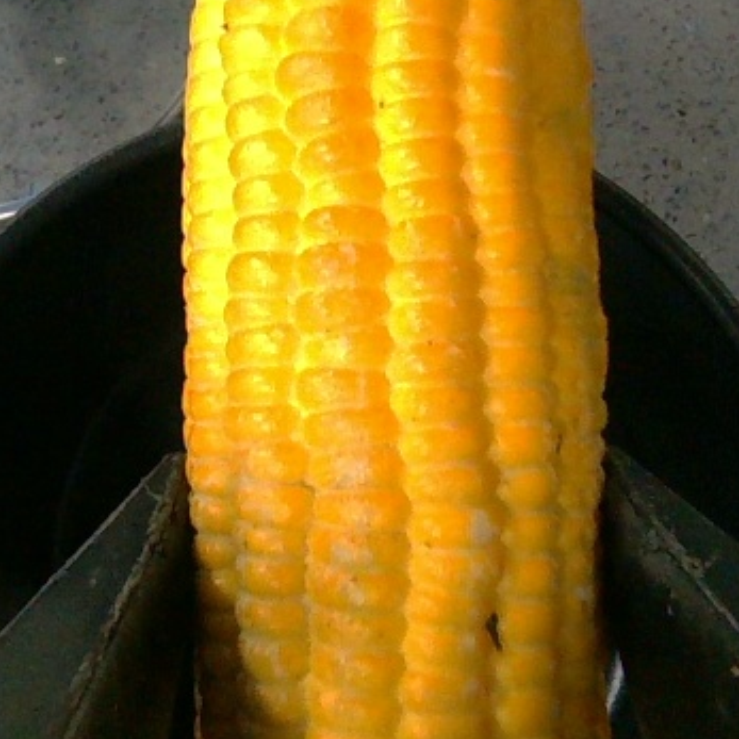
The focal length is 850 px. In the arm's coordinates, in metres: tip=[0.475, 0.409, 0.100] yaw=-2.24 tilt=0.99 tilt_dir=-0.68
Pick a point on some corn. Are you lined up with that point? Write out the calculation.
Corn: pixel (386, 316)
Going straight down, the gripper lands at: (388, 472)
Error right in the image ≈ -0.002 m
Error up in the image ≈ 0.010 m
Image right, in the arm's axes = (cos(yaw), sin(yaw)) = (cos(-2.24), sin(-2.24)) = (-0.620, -0.784)
Image up, in the arm's axes = (-sin(yaw), cos(yaw)) = (0.784, -0.620)
Move = error right × image right + error up × image up = -0.002 × (-0.620, -0.784) + 0.010 × (0.784, -0.620) = (0.009, -0.005) m
Target = tip + move = (0.475, 0.409) + (0.009, -0.005) = (0.484, 0.404) m
Distance to move = √(0.009² + (-0.005)²) = 0.010 m
Lined up (within 0.02 m)? 0.010 < 0.02, so yes
